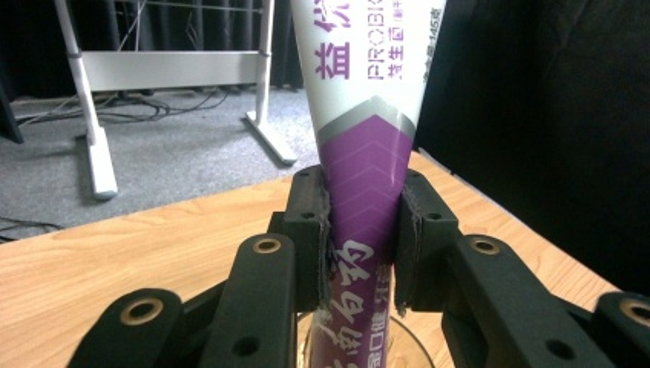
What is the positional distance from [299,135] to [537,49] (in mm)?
1120

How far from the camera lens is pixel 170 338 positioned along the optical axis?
53 mm

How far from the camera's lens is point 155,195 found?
4.133 feet

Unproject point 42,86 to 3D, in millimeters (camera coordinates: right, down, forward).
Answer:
(-1398, -483, 1631)

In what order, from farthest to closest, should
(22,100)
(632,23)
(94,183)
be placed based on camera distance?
(22,100), (94,183), (632,23)

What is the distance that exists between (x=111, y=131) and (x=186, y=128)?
332 millimetres

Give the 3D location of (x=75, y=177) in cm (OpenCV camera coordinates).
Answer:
(-95.8, -2.8, 126.8)

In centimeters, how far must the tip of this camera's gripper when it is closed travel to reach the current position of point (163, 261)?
24.9

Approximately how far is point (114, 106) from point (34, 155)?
20.12 inches

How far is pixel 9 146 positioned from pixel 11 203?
38.8 cm

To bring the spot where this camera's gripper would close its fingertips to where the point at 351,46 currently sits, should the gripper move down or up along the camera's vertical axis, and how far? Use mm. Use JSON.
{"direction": "up", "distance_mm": 34}

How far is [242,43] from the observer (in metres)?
1.838

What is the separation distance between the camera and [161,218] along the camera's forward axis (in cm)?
33.7

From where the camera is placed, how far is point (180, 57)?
55.23 inches

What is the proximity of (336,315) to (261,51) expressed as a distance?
1598 millimetres

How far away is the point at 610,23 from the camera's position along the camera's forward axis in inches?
35.63

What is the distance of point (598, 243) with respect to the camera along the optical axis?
101.7 cm

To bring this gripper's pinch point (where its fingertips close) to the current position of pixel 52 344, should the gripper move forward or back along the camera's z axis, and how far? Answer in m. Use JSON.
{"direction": "forward", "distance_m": 0.115}

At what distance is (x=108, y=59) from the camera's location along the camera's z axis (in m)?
1.286

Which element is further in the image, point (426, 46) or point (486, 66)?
point (486, 66)

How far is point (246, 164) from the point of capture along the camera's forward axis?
151.3cm

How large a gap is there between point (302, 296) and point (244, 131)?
175.4cm

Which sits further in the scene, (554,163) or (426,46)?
(554,163)

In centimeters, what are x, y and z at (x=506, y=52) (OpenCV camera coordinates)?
(63.0, -45.7, 114.7)

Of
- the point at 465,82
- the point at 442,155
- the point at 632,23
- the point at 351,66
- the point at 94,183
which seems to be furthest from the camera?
the point at 442,155

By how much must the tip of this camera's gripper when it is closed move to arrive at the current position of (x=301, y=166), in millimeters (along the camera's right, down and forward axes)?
(-122, -86, 1454)
